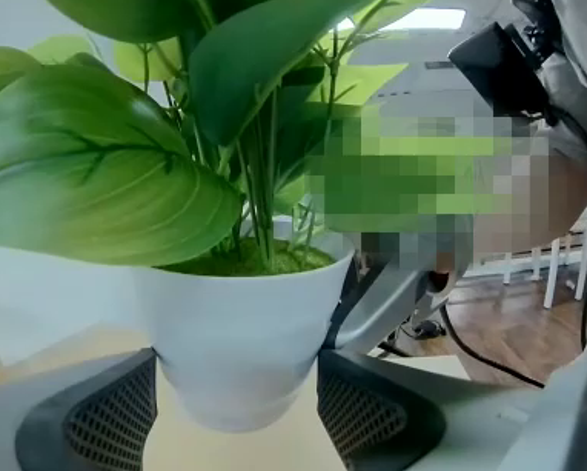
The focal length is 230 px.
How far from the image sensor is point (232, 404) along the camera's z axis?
76mm

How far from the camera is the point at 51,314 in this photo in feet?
1.311

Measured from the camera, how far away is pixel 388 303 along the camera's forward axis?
0.375 ft

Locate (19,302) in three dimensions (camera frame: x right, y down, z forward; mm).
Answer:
(-684, 171, 316)

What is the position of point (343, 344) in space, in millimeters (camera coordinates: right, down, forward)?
(24, 48, 101)

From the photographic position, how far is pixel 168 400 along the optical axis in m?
0.298

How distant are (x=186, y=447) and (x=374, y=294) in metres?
0.324

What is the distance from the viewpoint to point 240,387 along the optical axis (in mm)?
73

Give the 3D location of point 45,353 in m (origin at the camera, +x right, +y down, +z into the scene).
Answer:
(-0.625, 0.314, 0.338)

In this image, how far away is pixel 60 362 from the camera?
32.5 centimetres

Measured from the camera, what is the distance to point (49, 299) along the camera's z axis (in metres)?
0.405

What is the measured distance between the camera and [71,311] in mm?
463

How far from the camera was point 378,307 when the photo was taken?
112 mm
